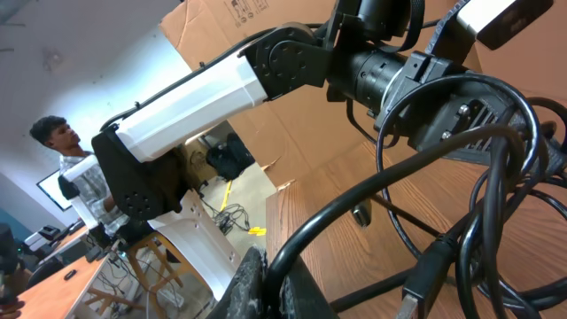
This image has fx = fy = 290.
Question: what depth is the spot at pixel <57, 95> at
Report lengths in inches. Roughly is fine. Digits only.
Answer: 143

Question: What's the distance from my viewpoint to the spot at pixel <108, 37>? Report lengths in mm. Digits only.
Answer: 3464

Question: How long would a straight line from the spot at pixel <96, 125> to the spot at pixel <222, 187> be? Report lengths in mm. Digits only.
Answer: 1869

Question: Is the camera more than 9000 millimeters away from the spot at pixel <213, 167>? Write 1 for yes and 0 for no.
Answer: 0

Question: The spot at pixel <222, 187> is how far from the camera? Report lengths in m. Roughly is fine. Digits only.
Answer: 3.89

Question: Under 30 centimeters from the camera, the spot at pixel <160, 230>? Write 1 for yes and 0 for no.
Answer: 0

